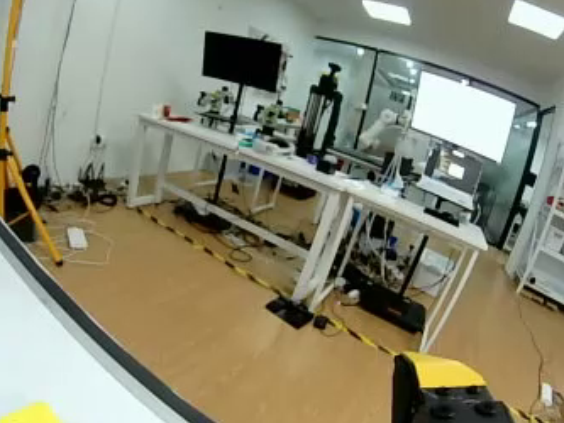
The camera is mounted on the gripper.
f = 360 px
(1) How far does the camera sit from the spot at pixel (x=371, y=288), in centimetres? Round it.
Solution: 239 cm from the camera.
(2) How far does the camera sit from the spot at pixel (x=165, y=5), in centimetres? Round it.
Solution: 279 cm from the camera.
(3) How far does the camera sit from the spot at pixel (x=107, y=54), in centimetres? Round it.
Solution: 245 cm from the camera.
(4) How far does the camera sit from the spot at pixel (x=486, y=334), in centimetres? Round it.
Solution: 229 cm from the camera.
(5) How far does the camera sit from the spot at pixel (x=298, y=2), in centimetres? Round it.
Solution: 477 cm from the camera.
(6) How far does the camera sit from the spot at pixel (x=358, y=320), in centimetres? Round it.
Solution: 207 cm from the camera.
